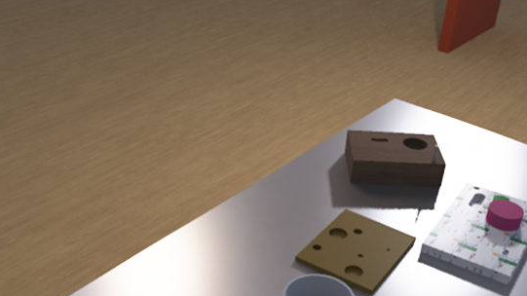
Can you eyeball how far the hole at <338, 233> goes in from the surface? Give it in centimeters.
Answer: 0.7
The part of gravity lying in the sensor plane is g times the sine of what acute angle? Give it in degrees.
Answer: 61
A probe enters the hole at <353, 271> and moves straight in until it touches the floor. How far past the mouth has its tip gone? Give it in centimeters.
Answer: 0.6
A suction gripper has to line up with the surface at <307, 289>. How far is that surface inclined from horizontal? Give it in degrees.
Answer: 80
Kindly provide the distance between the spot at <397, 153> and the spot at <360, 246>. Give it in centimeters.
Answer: 24.1
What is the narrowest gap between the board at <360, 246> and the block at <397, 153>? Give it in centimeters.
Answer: 9.3
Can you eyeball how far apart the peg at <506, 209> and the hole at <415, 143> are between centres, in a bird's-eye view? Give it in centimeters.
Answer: 21.9
